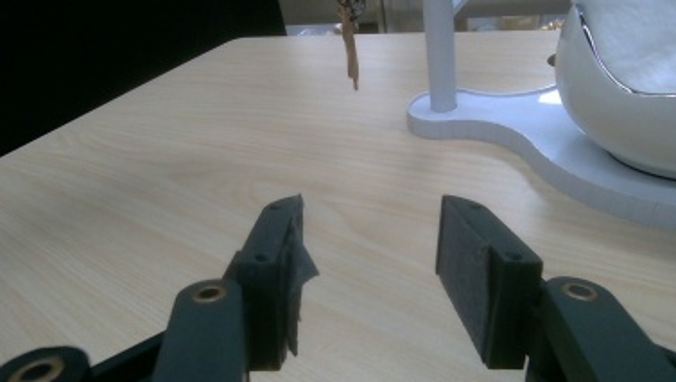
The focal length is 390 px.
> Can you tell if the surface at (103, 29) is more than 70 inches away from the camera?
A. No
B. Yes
A. No
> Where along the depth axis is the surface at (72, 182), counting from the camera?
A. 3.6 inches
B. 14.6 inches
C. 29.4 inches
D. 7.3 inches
B. 14.6 inches
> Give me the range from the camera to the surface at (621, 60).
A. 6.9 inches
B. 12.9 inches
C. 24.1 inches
A. 6.9 inches
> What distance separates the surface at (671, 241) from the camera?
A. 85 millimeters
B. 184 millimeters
B. 184 millimeters
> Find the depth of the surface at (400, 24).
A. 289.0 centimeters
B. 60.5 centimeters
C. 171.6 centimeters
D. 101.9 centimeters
C. 171.6 centimeters
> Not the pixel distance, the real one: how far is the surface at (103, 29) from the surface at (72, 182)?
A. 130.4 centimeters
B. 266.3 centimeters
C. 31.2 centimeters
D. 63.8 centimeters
D. 63.8 centimeters
